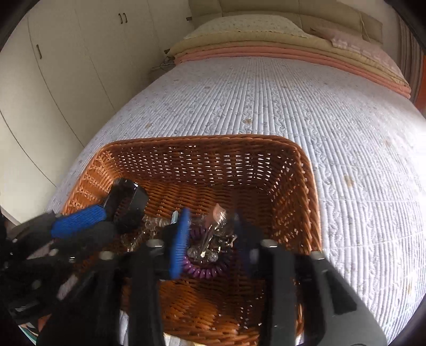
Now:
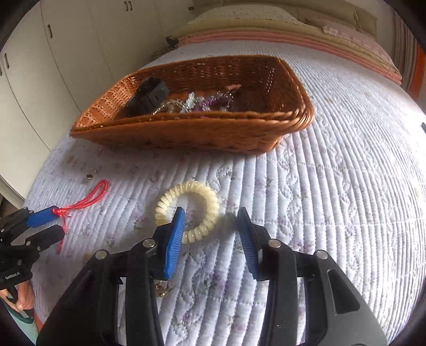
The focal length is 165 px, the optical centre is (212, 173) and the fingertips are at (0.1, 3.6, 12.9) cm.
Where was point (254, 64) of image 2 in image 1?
[261, 152]
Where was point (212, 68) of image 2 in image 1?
[202, 157]
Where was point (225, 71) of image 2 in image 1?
[220, 162]
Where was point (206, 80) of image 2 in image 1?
[195, 171]
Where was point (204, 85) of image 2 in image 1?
[193, 178]
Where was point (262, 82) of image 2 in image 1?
[269, 181]
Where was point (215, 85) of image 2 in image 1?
[207, 178]
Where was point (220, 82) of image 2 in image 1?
[213, 175]
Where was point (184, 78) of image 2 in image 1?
[167, 165]
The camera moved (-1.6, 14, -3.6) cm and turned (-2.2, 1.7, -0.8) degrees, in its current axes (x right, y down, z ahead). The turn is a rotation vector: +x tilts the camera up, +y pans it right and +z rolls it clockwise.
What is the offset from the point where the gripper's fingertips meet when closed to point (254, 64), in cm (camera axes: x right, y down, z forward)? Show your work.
Same point in image 1: (261, 152)
Lens distortion: too large to triangulate
Depth by eye ≈ 20.7 cm
Right of the camera ≈ 6.4 cm
Down from the camera ≈ -16.7 cm
Offset = (right, down, depth) − fingertips = (6.4, -16.7, 20.7) − (0.1, 3.6, 12.9) = (6.3, -20.3, 7.8) cm
Between the fingers? no
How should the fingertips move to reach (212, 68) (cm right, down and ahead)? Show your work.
Same point in image 1: (202, 157)
Lens distortion: too large to triangulate
Depth by eye ≈ 22.3 cm
Right of the camera ≈ 0.0 cm
Down from the camera ≈ -16.6 cm
Offset = (right, down, depth) − fingertips = (0.0, -16.6, 22.3) − (0.1, 3.6, 12.9) = (-0.1, -20.2, 9.4) cm
Between the fingers? no
